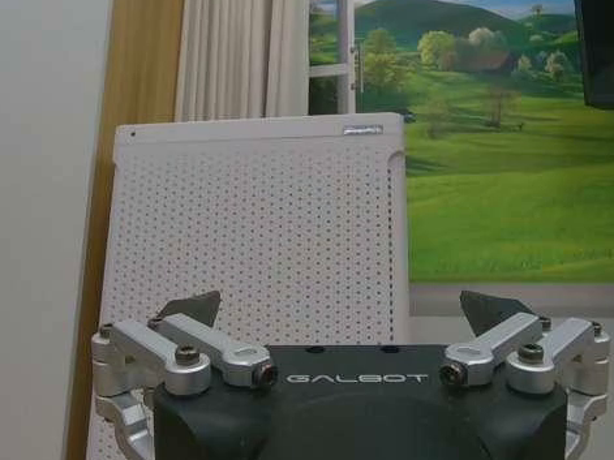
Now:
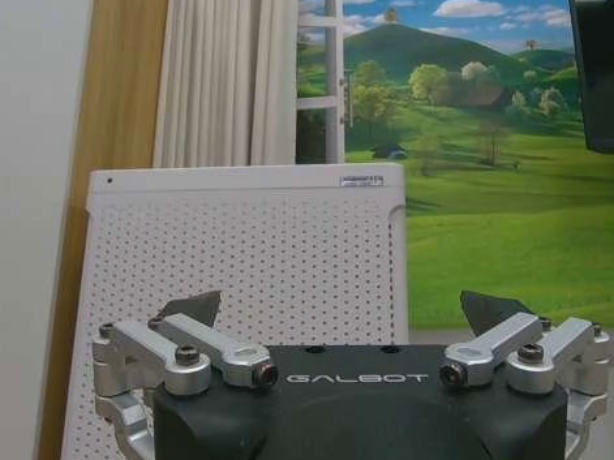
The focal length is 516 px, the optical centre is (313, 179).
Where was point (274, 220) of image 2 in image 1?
[282, 168]
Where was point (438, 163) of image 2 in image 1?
[445, 126]
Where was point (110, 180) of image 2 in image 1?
[133, 134]
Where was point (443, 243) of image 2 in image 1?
[449, 201]
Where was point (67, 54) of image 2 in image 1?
[93, 21]
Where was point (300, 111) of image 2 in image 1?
[312, 78]
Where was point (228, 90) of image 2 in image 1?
[244, 58]
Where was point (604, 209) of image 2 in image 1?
[606, 167]
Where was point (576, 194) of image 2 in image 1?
[580, 154]
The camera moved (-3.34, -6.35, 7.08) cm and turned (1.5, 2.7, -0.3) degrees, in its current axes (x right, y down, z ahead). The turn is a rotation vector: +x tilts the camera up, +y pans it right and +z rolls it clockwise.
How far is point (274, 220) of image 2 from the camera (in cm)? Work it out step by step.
Match in image 1: (282, 168)
Lens distortion: small
Without the rotation = (282, 168) rotated by (-1.5, -2.7, 0.3) degrees = (258, 181)
Shift in y = 181 - 220 = -39 px
Pixels from centre = 181 - 179 = 2 px
Depth = (focal length * move down - pixels from centre * move ahead) / shift = (516 * (-6.35) - 2 * 7.08) / (-39) = (-3276.6 - 14.16) / (-39) = -3290.76 / (-39) = 84.4 cm
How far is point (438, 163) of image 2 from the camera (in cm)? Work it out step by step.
Match in image 1: (445, 126)
Lens distortion: small
Without the rotation = (445, 126) rotated by (-1.5, -2.7, 0.3) degrees = (419, 141)
Shift in y = 141 - 163 = -22 px
Pixels from centre = 141 - 179 = -38 px
Depth = (focal length * move down - pixels from centre * move ahead) / shift = (516 * (-6.35) - (-38) * 7.08) / (-22) = (-3276.6 - (-269.04)) / (-22) = -3007.56 / (-22) = 136.7 cm
